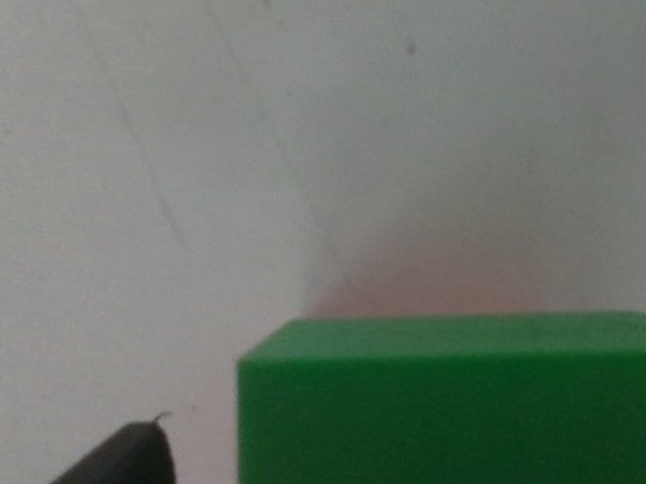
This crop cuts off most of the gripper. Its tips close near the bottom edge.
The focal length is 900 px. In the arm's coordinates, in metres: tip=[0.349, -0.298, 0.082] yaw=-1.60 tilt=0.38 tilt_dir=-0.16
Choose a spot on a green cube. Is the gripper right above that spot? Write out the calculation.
Green cube: at (511, 457)
Going straight down, the gripper lands at: (464, 468)
Offset right in the image: about 0.003 m
Offset up in the image: about 0.008 m
Image right, in the arm's axes = (cos(yaw), sin(yaw)) = (cos(-1.60), sin(-1.60)) = (-0.029, -1.000)
Image up, in the arm's axes = (-sin(yaw), cos(yaw)) = (1.000, -0.029)
Move = offset right * image right + offset up * image up = 0.003 * (-0.029, -1.000) + 0.008 * (1.000, -0.029) = (0.008, -0.003) m
New position = tip + move = (0.349, -0.298) + (0.008, -0.003) = (0.357, -0.301) m
Length of the move = sqrt(0.008^2 + (-0.003)^2) = 0.009 m
Lined up (within 0.02 m)? 0.009 < 0.02, so yes
